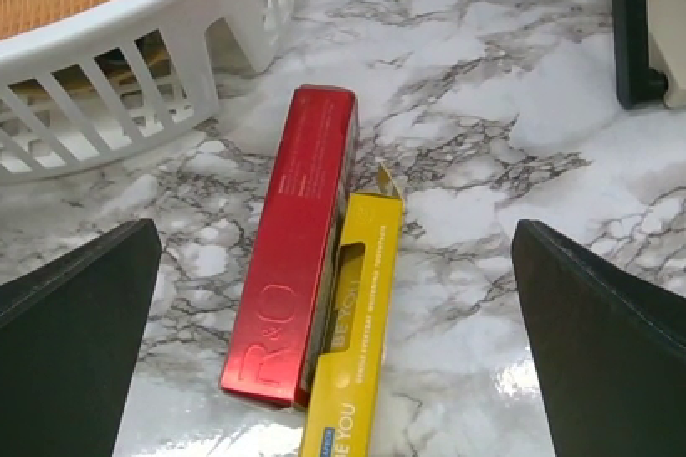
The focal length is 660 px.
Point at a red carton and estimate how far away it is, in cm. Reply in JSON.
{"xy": [278, 328], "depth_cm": 34.4}
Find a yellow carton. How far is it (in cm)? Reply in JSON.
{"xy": [338, 429], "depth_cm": 32.9}
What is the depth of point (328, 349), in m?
0.353
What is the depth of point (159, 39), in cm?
36.0
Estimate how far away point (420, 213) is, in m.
0.423
